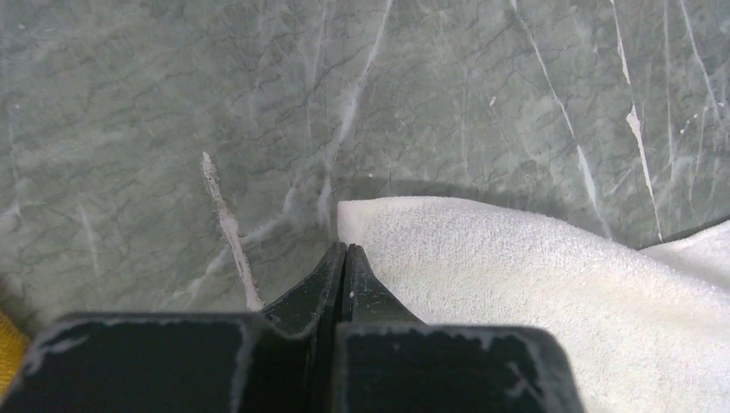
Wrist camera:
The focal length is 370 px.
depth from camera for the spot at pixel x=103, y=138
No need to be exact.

15 centimeters.

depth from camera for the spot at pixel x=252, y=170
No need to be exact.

16 centimeters.

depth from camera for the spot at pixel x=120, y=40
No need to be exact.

15 centimeters.

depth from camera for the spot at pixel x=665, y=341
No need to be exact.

21 centimeters.

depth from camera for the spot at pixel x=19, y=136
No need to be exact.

14 centimeters.

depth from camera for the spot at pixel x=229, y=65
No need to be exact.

16 centimeters.

